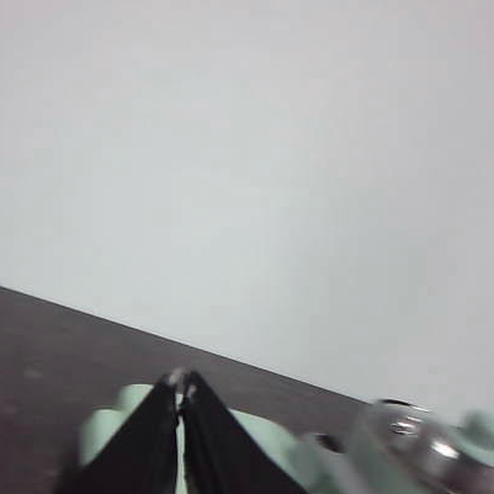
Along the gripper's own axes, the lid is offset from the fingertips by 21 cm to the right, 23 cm down and 24 cm forward.
